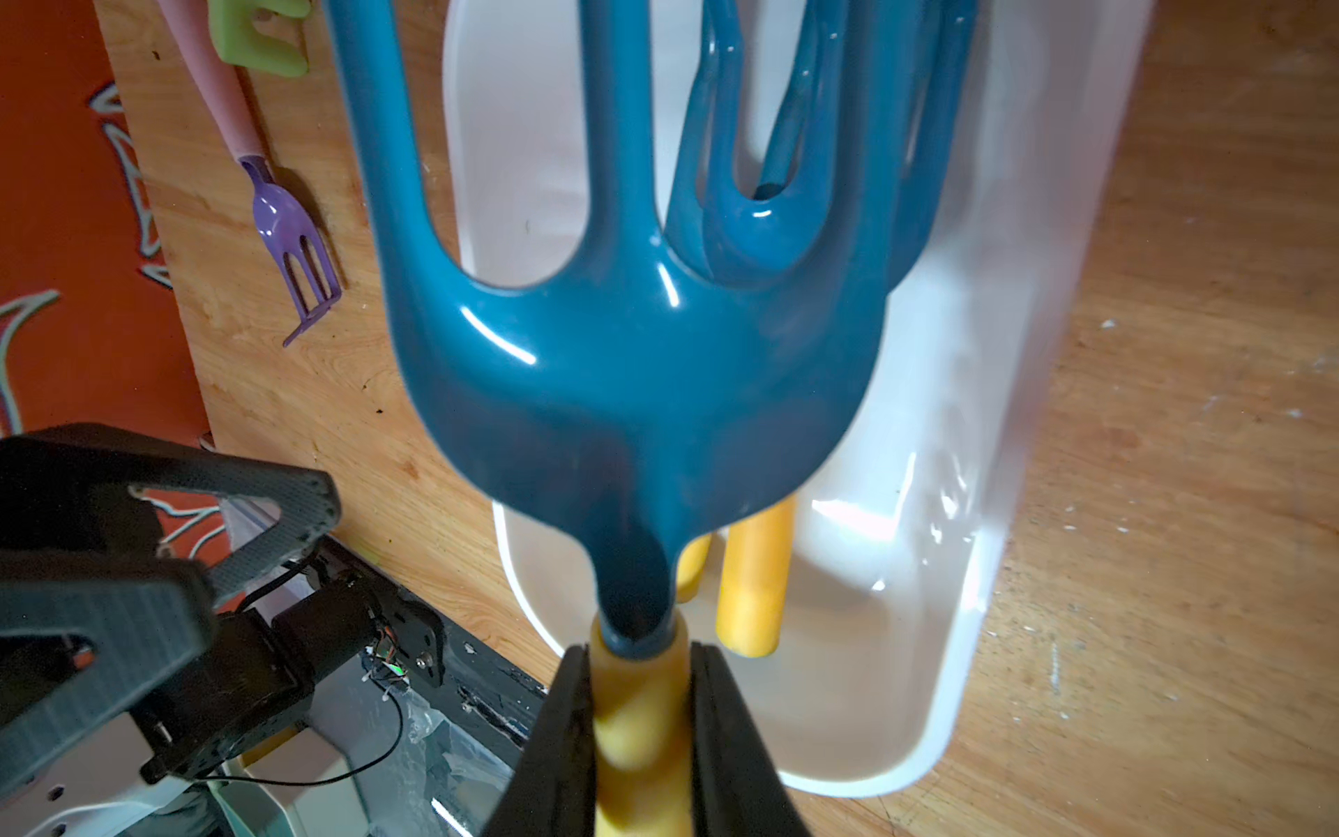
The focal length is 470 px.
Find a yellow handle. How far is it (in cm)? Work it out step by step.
Pixel: (755, 570)
Edges: (723, 569), (788, 578)
Span in pixels = sqrt((788 - 723)^2 + (578 - 569)^2) = 66 px
Physical span ≈ 2.4 cm
Depth = focal length * physical span / span in pixels = 470 * 2.4 / 66 = 17.1 cm
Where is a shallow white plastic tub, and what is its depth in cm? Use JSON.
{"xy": [853, 699], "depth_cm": 16.4}
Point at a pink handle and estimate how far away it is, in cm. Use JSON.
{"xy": [202, 65], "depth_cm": 29.0}
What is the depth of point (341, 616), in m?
0.391
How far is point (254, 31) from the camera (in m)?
0.250
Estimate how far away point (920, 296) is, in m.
0.154
